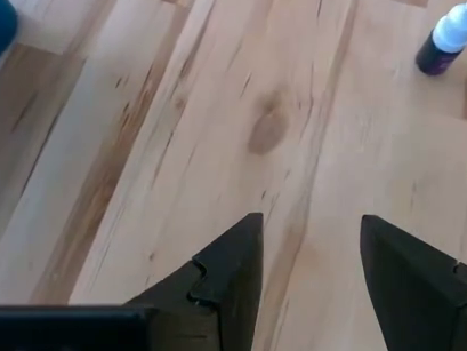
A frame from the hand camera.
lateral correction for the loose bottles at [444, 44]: right
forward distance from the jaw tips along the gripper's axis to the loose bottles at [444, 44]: 4 inches
